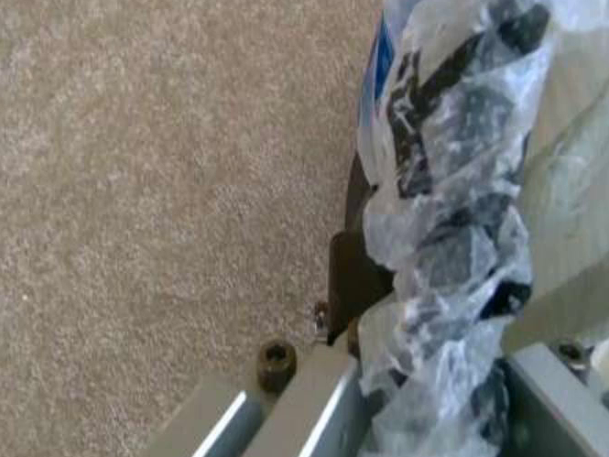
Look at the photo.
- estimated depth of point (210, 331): 35.4 centimeters.
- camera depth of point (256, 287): 35.7 centimeters.
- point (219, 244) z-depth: 36.2 centimeters.
